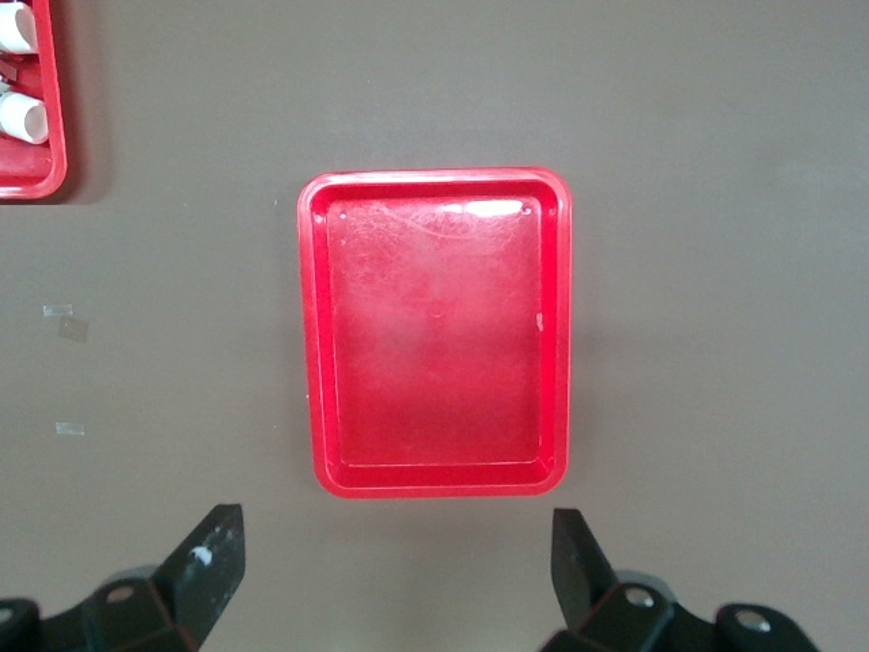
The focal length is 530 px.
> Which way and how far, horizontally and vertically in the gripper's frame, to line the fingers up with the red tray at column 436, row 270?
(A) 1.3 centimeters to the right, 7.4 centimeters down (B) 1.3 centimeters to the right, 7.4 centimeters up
(B) 1.3 centimeters to the right, 7.4 centimeters up
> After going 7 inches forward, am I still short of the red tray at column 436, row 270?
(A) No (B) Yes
(B) Yes
